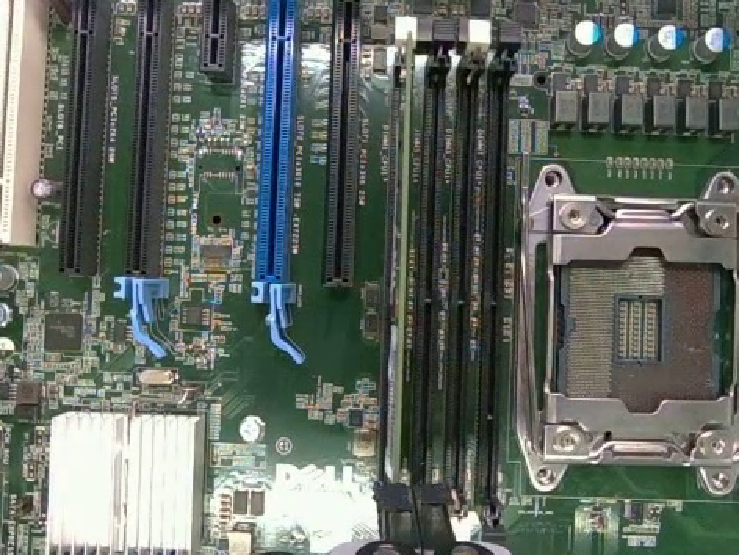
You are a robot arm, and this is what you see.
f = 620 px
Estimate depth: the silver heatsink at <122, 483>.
7.3 in

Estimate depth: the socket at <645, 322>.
7.6 in

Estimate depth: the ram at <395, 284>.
7.4 in

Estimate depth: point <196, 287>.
7.8 in

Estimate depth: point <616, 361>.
7.6 in

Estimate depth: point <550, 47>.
7.8 in

